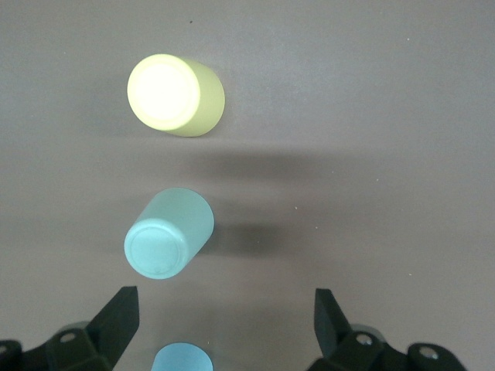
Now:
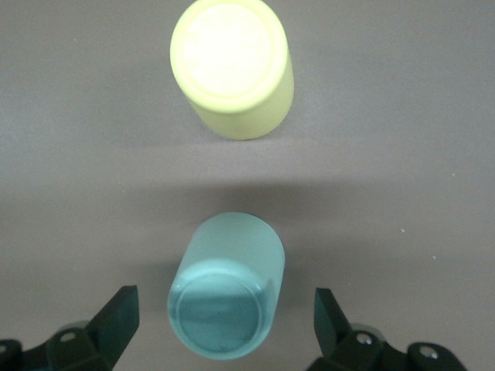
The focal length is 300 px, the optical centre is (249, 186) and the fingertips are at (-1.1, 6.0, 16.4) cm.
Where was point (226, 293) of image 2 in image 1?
[159, 240]
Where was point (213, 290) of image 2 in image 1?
[152, 237]
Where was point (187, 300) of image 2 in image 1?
[136, 242]
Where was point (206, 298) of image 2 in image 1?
[148, 242]
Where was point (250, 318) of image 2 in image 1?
[173, 255]
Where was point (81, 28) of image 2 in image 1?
[70, 44]
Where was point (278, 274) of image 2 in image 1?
[201, 233]
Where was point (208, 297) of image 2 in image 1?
[149, 241]
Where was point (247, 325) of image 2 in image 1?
[172, 259]
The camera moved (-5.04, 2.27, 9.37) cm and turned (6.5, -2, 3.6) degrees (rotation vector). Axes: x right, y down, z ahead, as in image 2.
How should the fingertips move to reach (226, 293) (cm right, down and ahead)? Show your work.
In image 1: (159, 240)
Lens distortion: small
Corrected for the turn = (159, 240) rotated by (-6.5, 2, -3.6) degrees = (173, 281)
Shift in x = 173 - 226 = -53 px
Pixels from centre = 173 - 249 = -76 px
Depth = (focal length · move right - pixels from centre · move ahead) / shift = (300 · (-5.04) - (-76) · 9.37) / (-53) = (-1512 - (-712.12)) / (-53) = -799.88 / (-53) = 15.1 cm
Right of the camera = (x - centre x) · depth / focal length = (226 - 249) · 15.1 / 300 = -1.2 cm
Down from the camera = (y - centre y) · depth / focal length = (293 - 186) · 15.1 / 300 = 5.4 cm
From the fingertips = (right, down, depth) - fingertips = (-1.2, 5.4, 15.1) - (-1.1, 6.0, 16.4) = (-0.1, -0.6, -1.3) cm
Is that point where the fingertips would close? yes
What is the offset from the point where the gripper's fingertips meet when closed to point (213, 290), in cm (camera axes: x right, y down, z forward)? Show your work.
In image 1: (152, 237)
Lens distortion: small
Corrected for the turn = (152, 237) rotated by (-6.5, 2, -3.6) degrees = (165, 278)
Shift in x = 165 - 213 = -48 px
Pixels from centre = 165 - 249 = -84 px
Depth = (focal length · move right - pixels from centre · move ahead) / shift = (300 · (-5.04) - (-84) · 9.37) / (-48) = (-1512 - (-787.08)) / (-48) = -724.92 / (-48) = 15.1 cm
Right of the camera = (x - centre x) · depth / focal length = (213 - 249) · 15.1 / 300 = -1.8 cm
Down from the camera = (y - centre y) · depth / focal length = (290 - 186) · 15.1 / 300 = 5.2 cm
From the fingertips = (right, down, depth) - fingertips = (-1.8, 5.2, 15.1) - (-1.1, 6.0, 16.4) = (-0.7, -0.8, -1.3) cm
Is that point where the fingertips would close? yes
